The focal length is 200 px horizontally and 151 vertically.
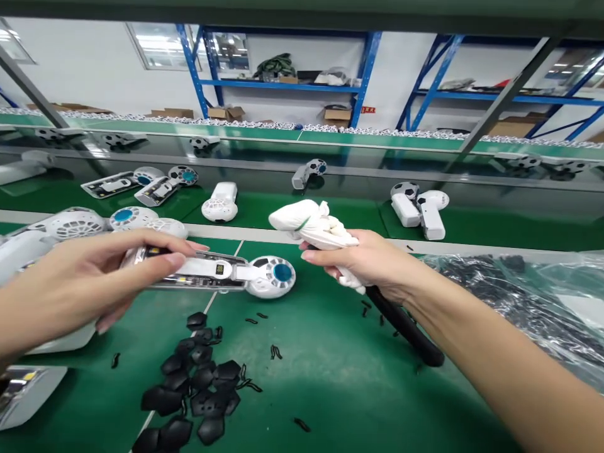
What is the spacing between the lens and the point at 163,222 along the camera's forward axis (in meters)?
0.300

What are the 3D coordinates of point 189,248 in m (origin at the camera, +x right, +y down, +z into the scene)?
(-0.091, 0.023, 0.157)

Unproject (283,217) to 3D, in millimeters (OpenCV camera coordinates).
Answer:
(-18, -11, 184)

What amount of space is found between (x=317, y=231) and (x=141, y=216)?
309mm

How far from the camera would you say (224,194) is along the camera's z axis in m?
0.414

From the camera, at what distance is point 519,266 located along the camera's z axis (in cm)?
32.6

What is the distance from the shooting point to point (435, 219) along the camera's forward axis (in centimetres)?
37.0

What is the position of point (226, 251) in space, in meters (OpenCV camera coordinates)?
(-0.137, 0.059, 0.357)

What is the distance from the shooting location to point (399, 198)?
435 mm

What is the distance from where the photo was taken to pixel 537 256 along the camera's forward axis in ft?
1.130

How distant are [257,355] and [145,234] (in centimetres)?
19.3

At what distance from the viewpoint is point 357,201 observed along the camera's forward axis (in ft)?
1.614

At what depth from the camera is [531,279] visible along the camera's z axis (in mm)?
300

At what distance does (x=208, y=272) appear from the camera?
179 mm

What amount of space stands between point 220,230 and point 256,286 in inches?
8.55

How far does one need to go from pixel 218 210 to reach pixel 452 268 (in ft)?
1.368
